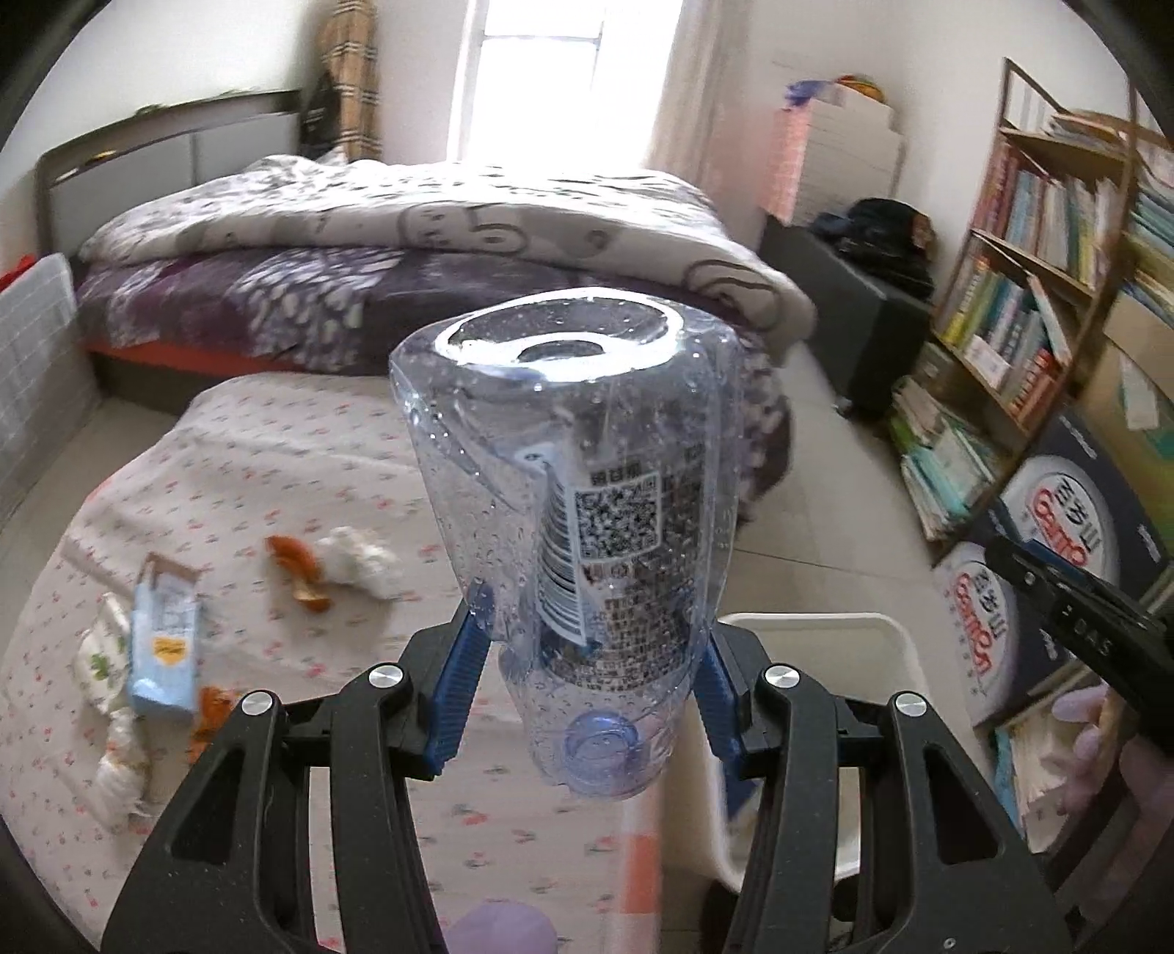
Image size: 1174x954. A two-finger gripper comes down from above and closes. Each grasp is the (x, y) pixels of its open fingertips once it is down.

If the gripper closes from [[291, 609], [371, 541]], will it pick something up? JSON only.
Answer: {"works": true}

